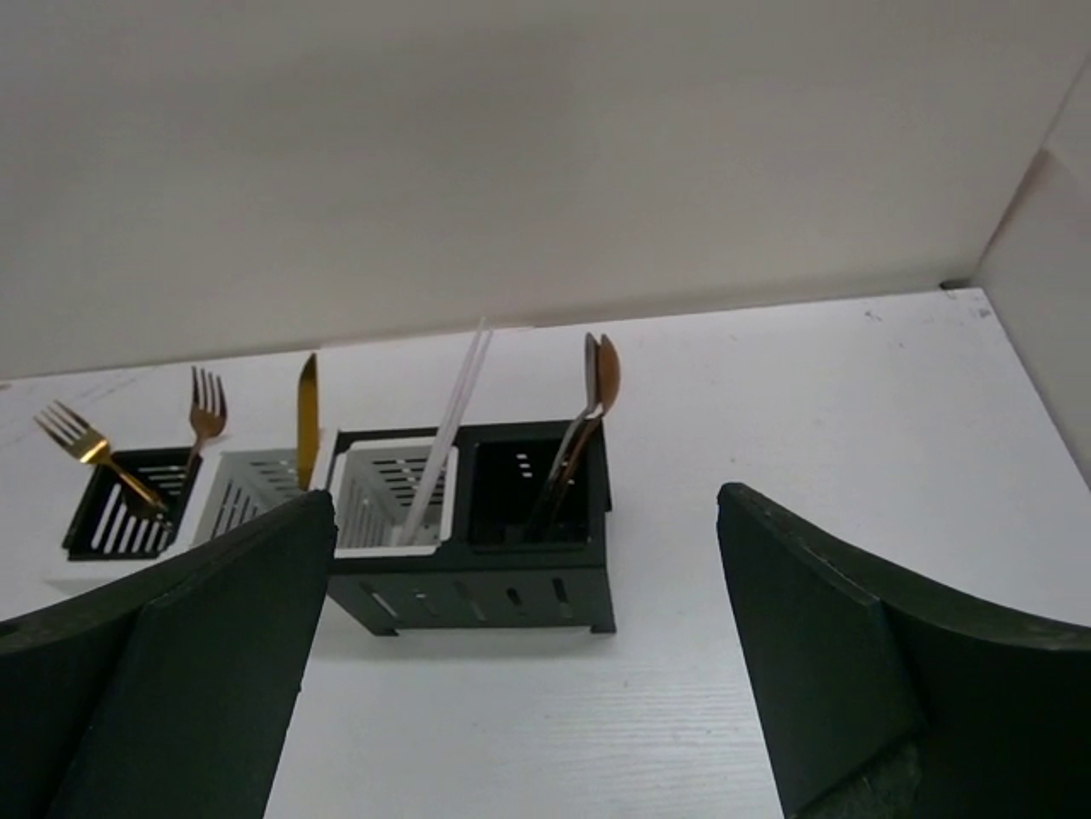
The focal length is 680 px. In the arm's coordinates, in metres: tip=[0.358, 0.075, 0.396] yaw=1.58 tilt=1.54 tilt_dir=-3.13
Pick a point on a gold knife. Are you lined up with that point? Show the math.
Gold knife: pixel (309, 379)
Spot straight below the gripper: (620, 793)
Offset right in the picture ≈ -0.180 m
Offset up in the picture ≈ 0.220 m
Picture right, in the arm's axes = (cos(yaw), sin(yaw)) = (cos(1.58), sin(1.58)) = (-0.009, 1.000)
Picture up, in the arm's axes = (-sin(yaw), cos(yaw)) = (-1.000, -0.009)
Move = offset right × picture right + offset up × picture up = -0.180 × (-0.009, 1.000) + 0.220 × (-1.000, -0.009) = (-0.218, -0.182) m
Goal = tip + move = (0.358, 0.075) + (-0.218, -0.182) = (0.140, -0.107) m
Length of the move = √((-0.218)² + (-0.182)²) = 0.284 m
Lined up (within 0.02 m)? 0.284 ≥ 0.02, so no
